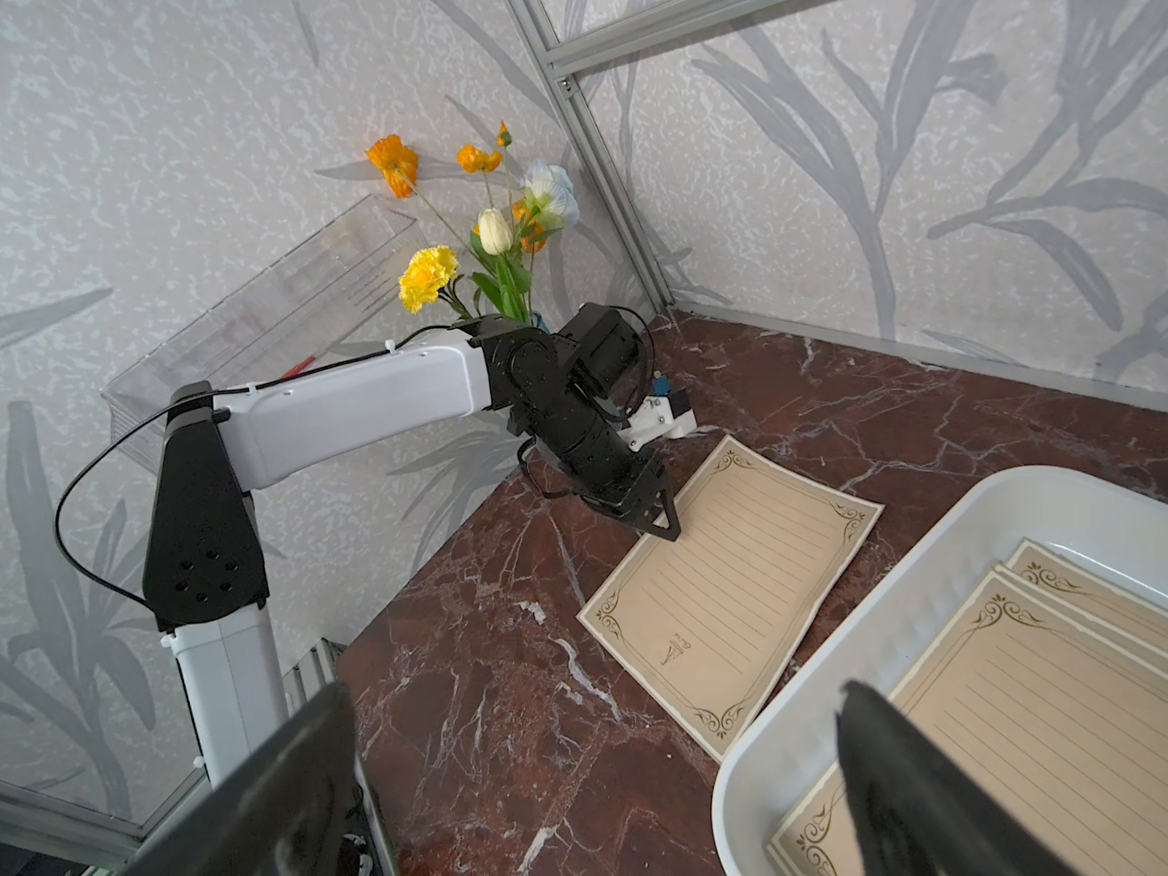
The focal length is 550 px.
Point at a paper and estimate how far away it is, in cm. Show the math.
Position in the image: (703, 608)
Opposite edges: (647, 689), (811, 481)
Size in the image = √((811 - 647)² + (689 - 481)²) = 265 px
Physical size ≈ 25.3 cm
Depth = focal length × physical size / size in the image = 550 × 25.3 / 265 = 52.5 cm
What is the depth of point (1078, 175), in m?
0.43
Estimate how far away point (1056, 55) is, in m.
0.39
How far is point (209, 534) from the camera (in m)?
0.32
